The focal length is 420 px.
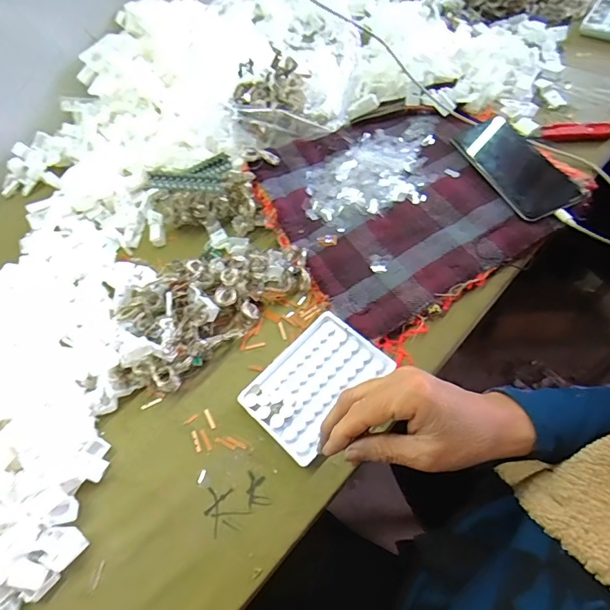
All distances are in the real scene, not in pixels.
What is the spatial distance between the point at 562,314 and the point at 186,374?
1036mm

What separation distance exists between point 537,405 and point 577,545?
9.7 centimetres

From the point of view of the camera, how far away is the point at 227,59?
0.624 meters

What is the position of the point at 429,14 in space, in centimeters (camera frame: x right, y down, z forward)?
(21.1, -49.3, 71.8)

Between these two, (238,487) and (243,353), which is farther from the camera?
(243,353)

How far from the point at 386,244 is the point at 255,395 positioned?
221 mm

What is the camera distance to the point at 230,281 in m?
0.466

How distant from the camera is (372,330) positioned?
426 mm

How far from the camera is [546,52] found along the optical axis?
2.158ft

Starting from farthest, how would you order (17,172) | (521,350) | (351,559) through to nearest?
(521,350) > (17,172) > (351,559)

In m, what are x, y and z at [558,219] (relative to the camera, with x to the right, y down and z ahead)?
(0.279, -0.094, 0.466)

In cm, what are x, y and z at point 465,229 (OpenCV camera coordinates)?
(18.0, -8.4, 47.3)

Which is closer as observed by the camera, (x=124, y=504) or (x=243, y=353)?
(x=124, y=504)

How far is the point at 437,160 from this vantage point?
533 mm

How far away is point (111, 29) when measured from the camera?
2.104 feet

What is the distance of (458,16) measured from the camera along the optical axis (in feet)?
2.388

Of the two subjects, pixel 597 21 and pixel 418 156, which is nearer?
pixel 418 156

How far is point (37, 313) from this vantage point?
48.2cm

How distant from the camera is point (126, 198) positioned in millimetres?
570

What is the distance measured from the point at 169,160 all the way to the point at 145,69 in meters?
0.177

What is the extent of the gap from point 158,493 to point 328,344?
0.689 ft

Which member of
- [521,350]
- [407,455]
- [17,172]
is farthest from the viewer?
[521,350]

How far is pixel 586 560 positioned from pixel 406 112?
53.6 cm
